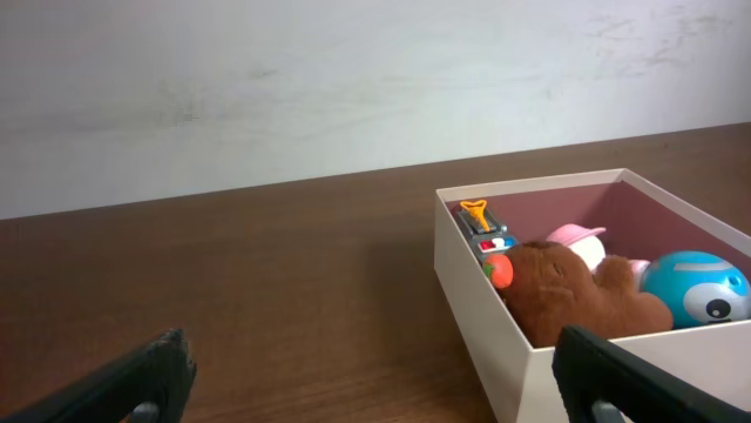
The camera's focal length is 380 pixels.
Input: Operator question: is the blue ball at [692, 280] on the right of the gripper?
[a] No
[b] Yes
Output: b
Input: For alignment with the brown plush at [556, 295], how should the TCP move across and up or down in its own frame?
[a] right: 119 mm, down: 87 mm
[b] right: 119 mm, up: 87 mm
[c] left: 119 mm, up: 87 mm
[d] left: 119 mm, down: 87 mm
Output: a
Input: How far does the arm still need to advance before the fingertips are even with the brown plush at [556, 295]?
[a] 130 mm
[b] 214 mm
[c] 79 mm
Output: a
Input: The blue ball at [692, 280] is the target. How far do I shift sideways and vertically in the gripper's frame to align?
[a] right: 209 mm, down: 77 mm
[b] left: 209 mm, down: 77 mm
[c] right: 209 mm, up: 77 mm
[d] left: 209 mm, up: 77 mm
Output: a
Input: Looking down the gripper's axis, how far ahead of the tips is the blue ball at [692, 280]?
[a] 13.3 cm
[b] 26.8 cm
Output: a
